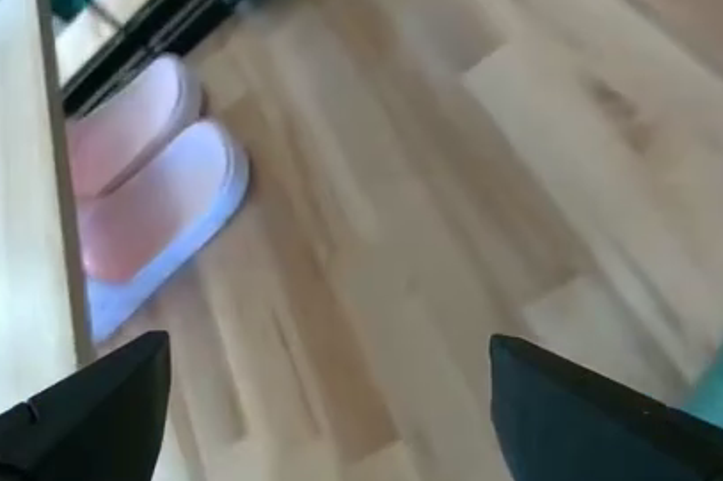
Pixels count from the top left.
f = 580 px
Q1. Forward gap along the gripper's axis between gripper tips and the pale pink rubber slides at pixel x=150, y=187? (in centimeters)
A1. 33.6 cm

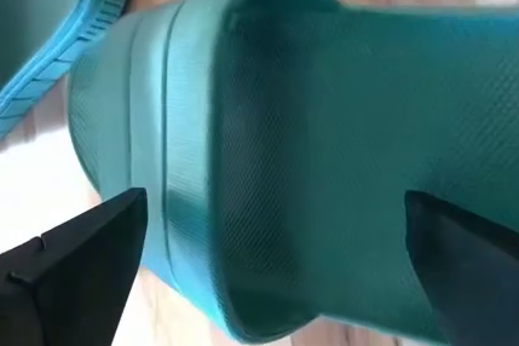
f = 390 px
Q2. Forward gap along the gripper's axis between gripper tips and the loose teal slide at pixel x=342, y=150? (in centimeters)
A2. 1.3 cm

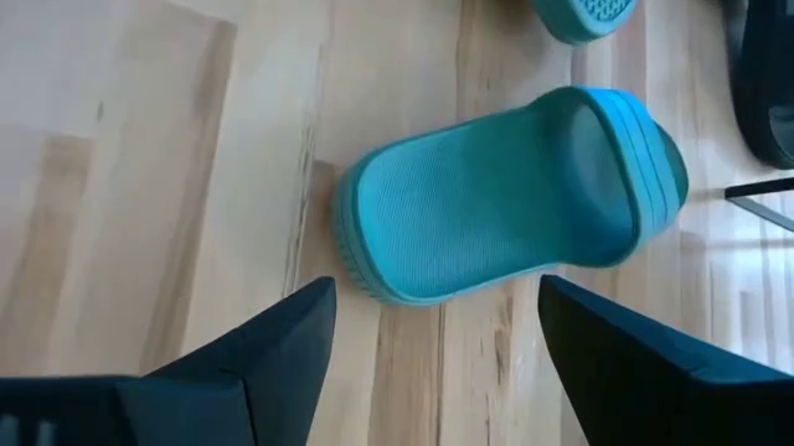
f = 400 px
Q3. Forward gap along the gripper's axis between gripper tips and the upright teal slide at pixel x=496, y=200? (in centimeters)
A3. 11.3 cm

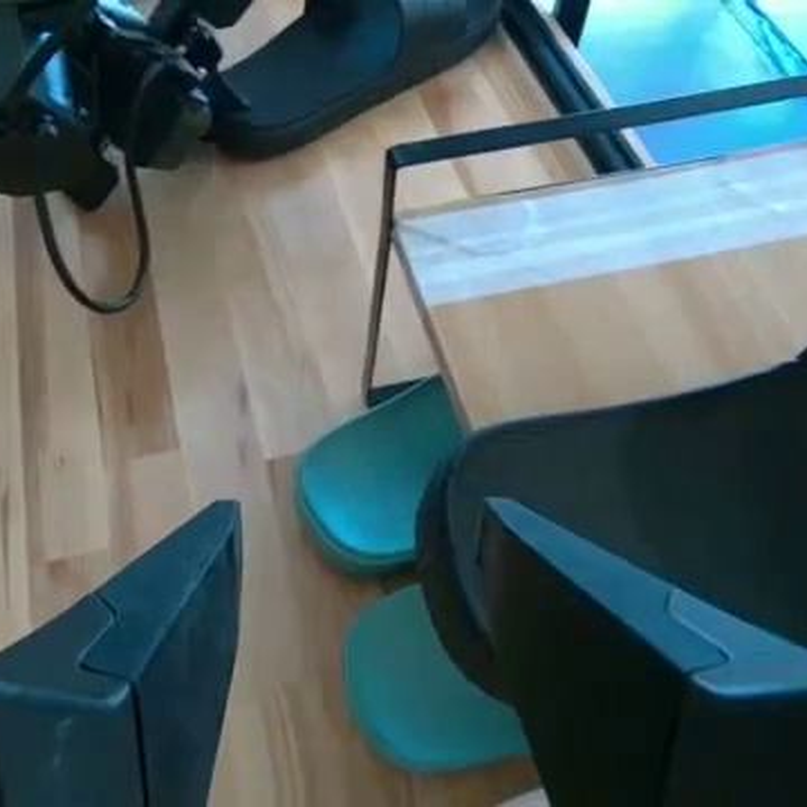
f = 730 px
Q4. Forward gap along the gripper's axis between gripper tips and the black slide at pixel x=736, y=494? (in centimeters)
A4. 8.8 cm

